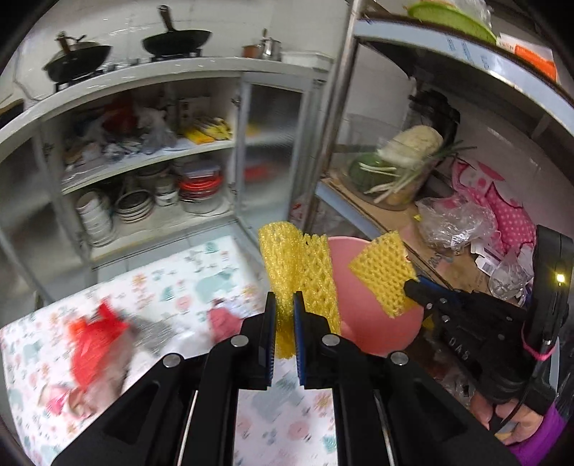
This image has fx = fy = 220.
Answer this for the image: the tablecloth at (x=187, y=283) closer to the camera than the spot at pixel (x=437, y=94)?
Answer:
yep
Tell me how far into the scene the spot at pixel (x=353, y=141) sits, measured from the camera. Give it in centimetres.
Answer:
Its depth is about 41.3 cm.
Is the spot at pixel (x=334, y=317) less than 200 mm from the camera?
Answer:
yep
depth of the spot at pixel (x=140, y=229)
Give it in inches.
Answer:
About 34.7 in from the camera.
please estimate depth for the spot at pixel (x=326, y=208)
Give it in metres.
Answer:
0.568 m from the camera.
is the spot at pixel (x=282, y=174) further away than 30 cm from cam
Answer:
yep
